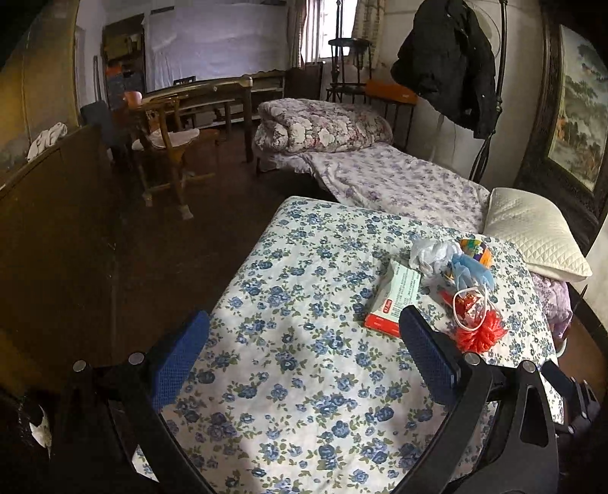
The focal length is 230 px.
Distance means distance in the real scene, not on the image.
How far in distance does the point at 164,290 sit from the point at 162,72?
278.0 cm

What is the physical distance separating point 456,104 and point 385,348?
1.170 metres

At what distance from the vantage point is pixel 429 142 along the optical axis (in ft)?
4.550

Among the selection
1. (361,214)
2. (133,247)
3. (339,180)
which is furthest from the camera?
(133,247)

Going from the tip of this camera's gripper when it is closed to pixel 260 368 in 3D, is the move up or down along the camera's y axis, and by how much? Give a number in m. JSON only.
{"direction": "down", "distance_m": 0.082}

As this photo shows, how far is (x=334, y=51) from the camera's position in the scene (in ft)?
5.161

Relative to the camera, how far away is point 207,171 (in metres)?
1.736

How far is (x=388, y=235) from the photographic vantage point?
35.2cm

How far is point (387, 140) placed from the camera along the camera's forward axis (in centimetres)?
138.6

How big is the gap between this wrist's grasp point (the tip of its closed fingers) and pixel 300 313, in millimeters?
122

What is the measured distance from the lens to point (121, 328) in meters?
0.693

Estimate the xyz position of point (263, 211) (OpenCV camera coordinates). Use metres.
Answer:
(-0.241, -0.186, 1.334)

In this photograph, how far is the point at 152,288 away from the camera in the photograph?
2.841ft

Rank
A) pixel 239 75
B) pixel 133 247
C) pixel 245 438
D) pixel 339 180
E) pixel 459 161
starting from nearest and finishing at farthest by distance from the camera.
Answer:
pixel 245 438 < pixel 339 180 < pixel 133 247 < pixel 459 161 < pixel 239 75

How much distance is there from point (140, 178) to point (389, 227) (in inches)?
60.04

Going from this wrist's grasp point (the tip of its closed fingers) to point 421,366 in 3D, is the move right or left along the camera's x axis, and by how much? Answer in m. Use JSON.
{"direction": "right", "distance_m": 0.048}

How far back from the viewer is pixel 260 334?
22.3 centimetres

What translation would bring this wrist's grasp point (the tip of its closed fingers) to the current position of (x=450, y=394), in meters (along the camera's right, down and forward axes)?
(0.048, 0.014, -0.077)

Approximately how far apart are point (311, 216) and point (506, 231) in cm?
59.9

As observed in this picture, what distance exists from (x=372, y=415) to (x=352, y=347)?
0.239 ft

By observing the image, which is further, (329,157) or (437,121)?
(437,121)

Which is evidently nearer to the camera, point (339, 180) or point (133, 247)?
point (339, 180)

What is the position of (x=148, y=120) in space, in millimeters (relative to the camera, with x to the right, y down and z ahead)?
(-1005, -790, 1102)

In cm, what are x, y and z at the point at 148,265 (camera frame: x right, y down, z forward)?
(-76.8, 10.9, 95.9)

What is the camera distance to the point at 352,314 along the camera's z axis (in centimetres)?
24.5

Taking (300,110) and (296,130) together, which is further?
(300,110)

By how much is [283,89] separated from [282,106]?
2.320m
